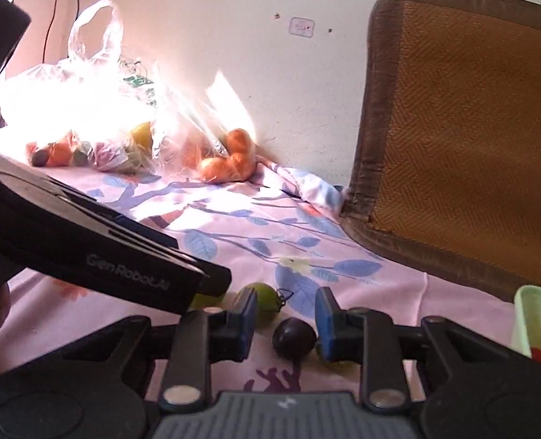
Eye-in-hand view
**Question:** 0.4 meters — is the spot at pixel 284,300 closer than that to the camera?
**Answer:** Yes.

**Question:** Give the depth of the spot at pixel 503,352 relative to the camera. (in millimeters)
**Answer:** Around 63 millimeters.

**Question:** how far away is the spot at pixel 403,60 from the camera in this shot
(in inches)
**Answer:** Around 13.7 inches.

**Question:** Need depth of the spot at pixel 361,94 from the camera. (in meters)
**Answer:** Around 0.396 meters.

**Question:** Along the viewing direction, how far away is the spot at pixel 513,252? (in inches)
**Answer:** Around 13.2 inches.

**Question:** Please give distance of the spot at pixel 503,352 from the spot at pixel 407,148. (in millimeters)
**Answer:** Around 353 millimeters.

